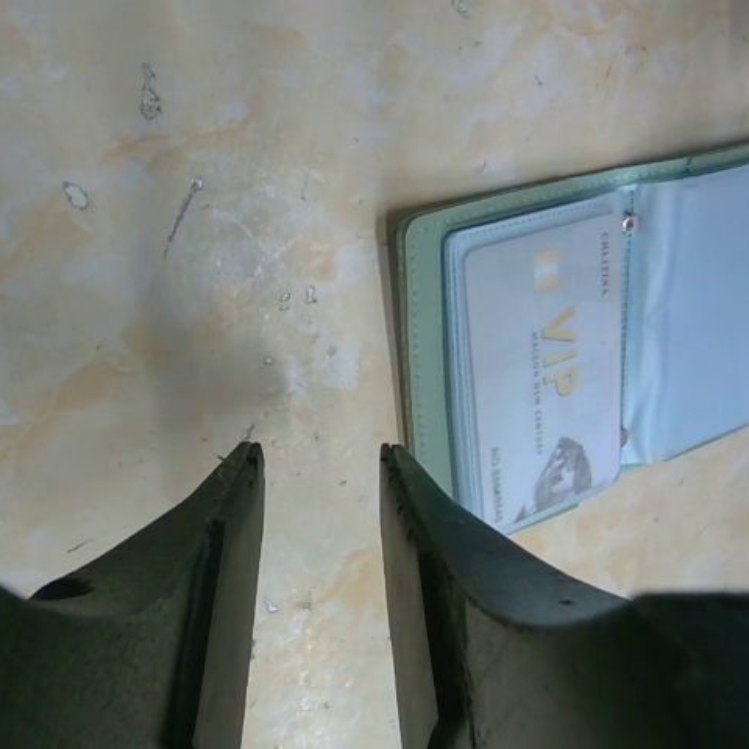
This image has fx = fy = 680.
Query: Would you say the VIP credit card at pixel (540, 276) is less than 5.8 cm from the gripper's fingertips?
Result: no
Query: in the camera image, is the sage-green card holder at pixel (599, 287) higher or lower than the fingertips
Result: higher
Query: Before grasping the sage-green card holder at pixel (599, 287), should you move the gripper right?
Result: yes
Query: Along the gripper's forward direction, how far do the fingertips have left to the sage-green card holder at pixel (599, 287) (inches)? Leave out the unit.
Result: 2.5
